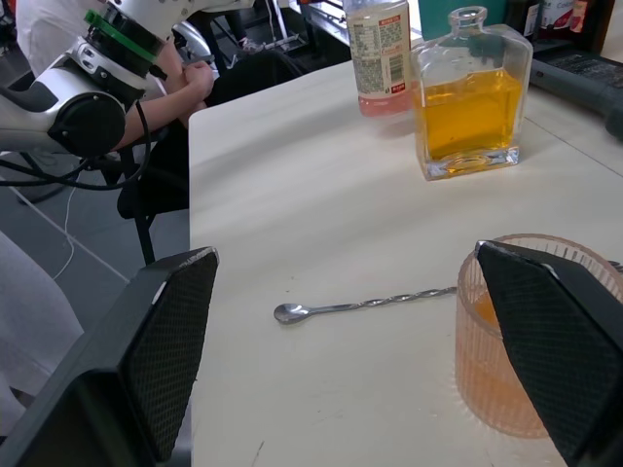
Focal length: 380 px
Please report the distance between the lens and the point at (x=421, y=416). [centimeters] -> 22.5cm
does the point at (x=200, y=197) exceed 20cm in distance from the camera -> Yes
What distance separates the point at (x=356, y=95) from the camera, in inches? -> 21.3in
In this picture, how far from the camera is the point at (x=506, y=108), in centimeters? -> 33.0cm
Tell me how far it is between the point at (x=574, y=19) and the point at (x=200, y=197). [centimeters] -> 48.1cm
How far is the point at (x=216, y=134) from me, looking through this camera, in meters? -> 0.548m
